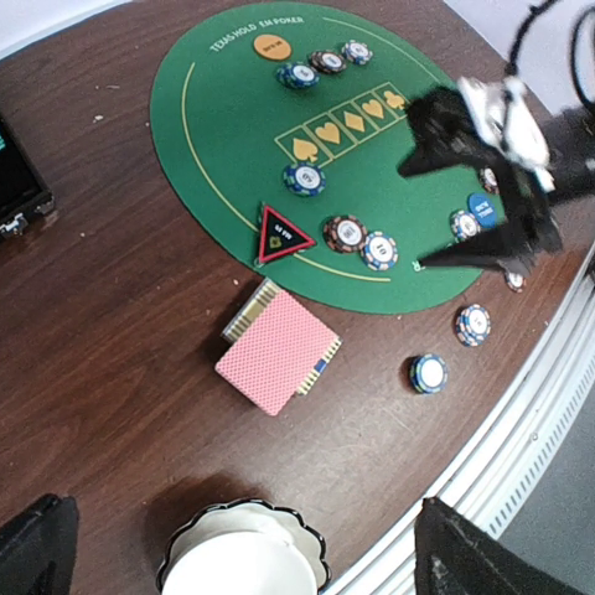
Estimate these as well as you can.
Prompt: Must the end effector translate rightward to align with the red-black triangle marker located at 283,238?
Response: yes

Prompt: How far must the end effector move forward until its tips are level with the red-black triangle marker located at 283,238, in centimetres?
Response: 32.5 centimetres

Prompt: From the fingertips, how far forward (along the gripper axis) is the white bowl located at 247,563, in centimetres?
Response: 10.0 centimetres

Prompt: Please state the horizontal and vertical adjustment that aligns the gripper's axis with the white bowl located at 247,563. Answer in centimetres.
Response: right: 0.5 centimetres, then down: 18.6 centimetres

